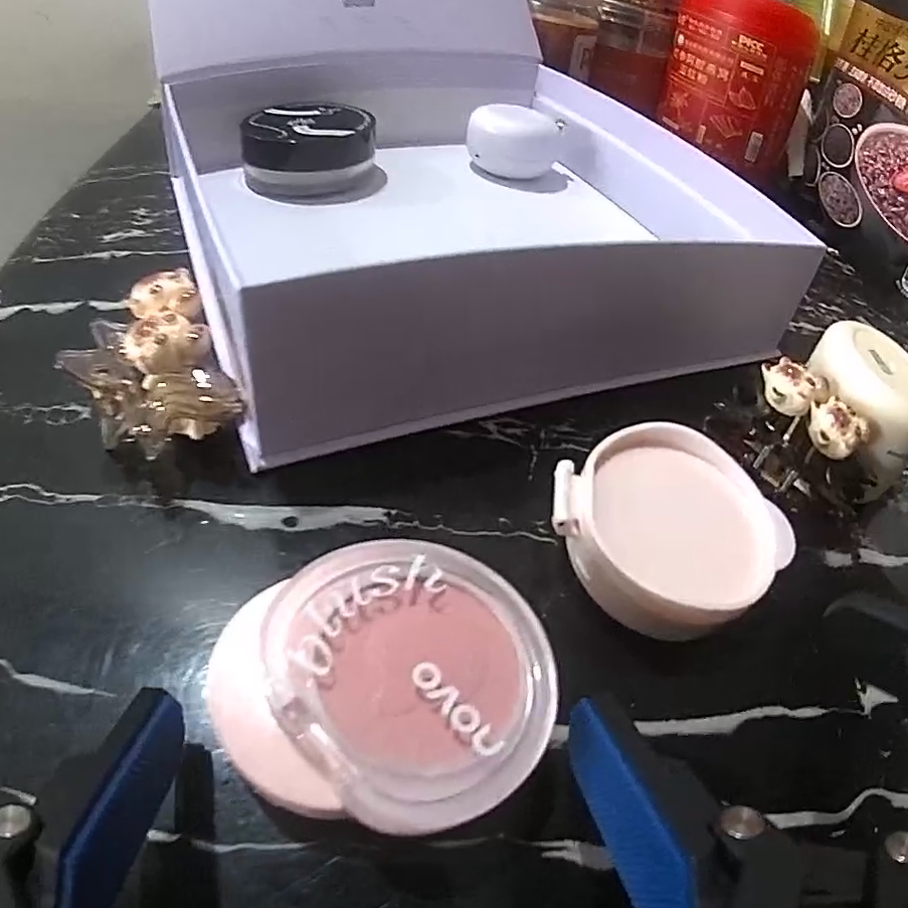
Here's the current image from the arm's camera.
In reality, the blush compact near (384, 686) is 6.3 cm wide.
In camera coordinates, the lilac gift box has a depth of 14.4 cm.
